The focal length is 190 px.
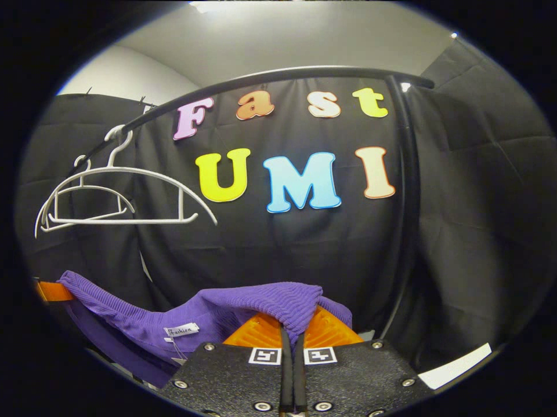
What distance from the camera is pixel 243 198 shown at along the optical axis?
87.9 cm

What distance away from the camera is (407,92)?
0.691 metres

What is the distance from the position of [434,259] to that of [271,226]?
2.413 feet

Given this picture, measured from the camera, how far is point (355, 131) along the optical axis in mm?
814

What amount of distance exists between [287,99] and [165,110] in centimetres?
86.8

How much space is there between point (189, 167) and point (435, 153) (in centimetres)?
125.2

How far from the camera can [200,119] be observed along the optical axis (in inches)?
36.50

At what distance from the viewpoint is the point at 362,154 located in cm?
79.9

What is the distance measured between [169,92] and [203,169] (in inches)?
78.21

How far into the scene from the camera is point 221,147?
92.0 cm

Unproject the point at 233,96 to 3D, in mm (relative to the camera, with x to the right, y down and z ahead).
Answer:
(-289, -775, 917)

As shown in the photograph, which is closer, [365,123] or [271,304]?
[271,304]

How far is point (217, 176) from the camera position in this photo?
0.916 metres

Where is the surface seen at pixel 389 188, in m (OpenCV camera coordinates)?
(0.530, -0.113, 0.771)

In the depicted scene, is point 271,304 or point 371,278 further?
point 371,278

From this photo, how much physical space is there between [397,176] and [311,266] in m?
0.651

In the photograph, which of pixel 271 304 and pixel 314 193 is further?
pixel 314 193

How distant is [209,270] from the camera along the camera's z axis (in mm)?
844

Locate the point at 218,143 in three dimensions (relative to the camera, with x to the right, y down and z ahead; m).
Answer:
(-0.333, -0.400, 0.923)

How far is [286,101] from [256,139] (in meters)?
0.317

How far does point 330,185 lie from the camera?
0.821 metres
